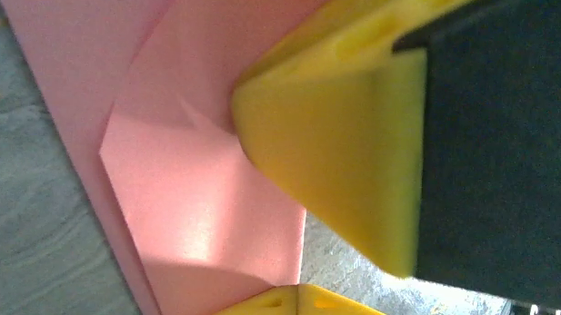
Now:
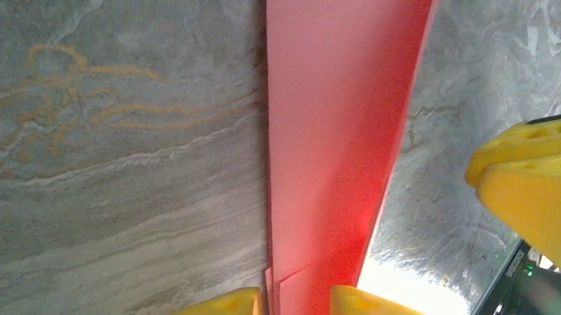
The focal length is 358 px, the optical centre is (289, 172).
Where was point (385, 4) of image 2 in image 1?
out of view
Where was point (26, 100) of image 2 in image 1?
out of view
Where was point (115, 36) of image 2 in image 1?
out of view
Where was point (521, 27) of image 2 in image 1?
out of view
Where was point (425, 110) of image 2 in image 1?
hidden
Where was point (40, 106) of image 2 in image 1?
out of view
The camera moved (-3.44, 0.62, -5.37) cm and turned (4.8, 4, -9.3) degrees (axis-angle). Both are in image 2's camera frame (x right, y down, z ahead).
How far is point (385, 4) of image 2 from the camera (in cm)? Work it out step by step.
Match in image 1: out of view, so can't triangulate
Depth: about 12.9 cm
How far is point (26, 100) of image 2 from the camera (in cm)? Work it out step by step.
Match in image 1: out of view, so can't triangulate
Depth: about 6.4 cm
